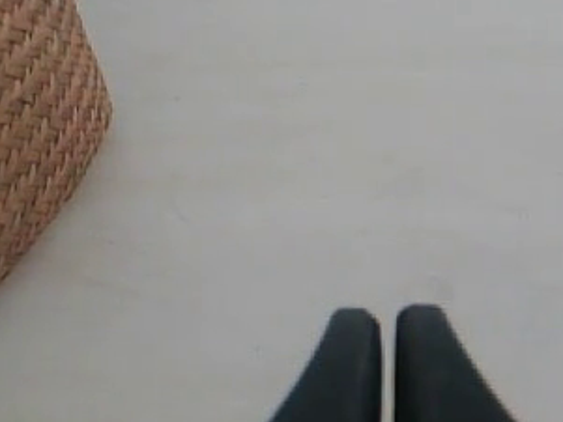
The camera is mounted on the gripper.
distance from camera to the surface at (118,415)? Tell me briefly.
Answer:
33.1 centimeters or so.
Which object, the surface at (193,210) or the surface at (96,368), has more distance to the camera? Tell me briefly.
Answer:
The surface at (193,210) is the more distant one.
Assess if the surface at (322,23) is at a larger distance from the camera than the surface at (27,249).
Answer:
yes
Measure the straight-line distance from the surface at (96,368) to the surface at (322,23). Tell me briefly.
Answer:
Just about 23.6 centimeters.
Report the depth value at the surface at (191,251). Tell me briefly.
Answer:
Its depth is about 38.4 centimeters.
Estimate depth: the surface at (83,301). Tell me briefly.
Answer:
It's about 37.3 centimeters away.
